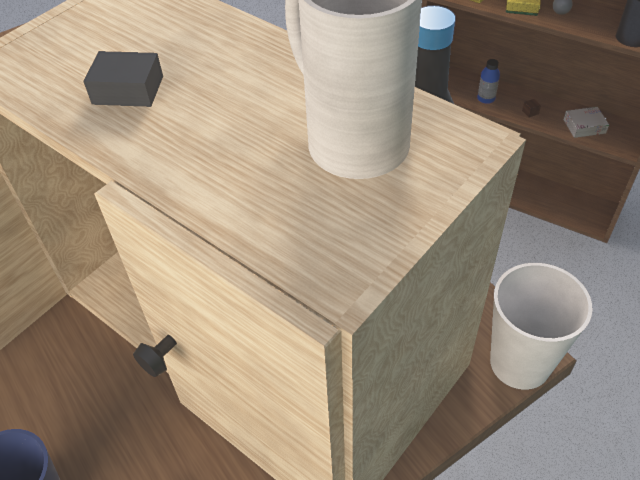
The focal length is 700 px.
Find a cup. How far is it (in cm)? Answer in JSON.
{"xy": [539, 314], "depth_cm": 64.5}
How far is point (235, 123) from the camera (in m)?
0.47
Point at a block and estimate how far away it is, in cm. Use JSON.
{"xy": [124, 78], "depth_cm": 47.0}
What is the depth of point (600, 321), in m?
1.77
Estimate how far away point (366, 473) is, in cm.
53.4
